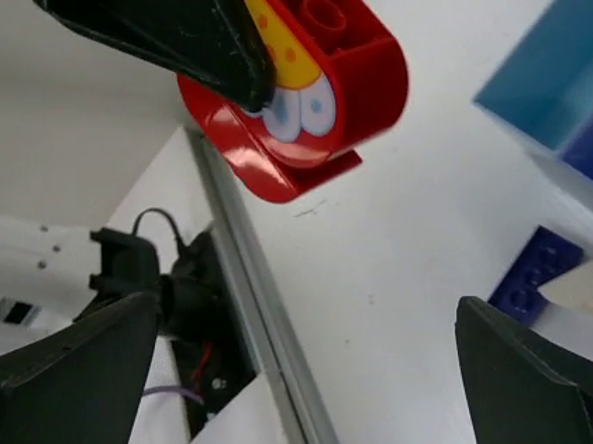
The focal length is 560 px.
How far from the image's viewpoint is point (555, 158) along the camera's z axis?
0.291 metres

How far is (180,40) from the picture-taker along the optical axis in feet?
0.530

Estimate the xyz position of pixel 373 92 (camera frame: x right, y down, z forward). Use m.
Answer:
(0.021, -0.035, 0.149)

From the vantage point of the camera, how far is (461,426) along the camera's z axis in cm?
35.7

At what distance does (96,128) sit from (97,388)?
668mm

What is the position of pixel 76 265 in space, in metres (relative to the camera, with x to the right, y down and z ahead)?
(-0.177, 0.035, 0.454)

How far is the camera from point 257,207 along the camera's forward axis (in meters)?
0.597

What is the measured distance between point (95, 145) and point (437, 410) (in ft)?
1.857

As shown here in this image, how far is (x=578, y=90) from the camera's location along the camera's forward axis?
0.366 meters

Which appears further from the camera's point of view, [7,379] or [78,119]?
[78,119]

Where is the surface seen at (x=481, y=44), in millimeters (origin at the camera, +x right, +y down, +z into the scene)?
(150, -144, 445)

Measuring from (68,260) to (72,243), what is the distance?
0.055ft

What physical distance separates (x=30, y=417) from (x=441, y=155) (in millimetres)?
394

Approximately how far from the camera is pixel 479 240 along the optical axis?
0.390m

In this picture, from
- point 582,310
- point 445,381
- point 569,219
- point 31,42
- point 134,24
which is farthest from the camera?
point 31,42

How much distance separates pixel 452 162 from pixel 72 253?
12.37 inches

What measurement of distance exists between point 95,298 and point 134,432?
246 millimetres

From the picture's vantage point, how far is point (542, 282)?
1.108ft

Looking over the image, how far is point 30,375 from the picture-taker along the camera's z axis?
90 mm

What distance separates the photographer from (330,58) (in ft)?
0.455

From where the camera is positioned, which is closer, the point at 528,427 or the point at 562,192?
the point at 528,427

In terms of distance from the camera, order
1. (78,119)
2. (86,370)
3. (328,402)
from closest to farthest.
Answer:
(86,370)
(328,402)
(78,119)

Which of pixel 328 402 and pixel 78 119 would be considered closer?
pixel 328 402
